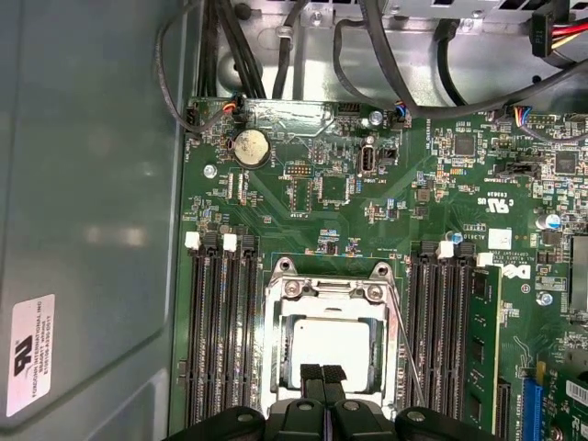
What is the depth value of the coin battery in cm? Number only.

21

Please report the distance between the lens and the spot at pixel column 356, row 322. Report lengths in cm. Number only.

20

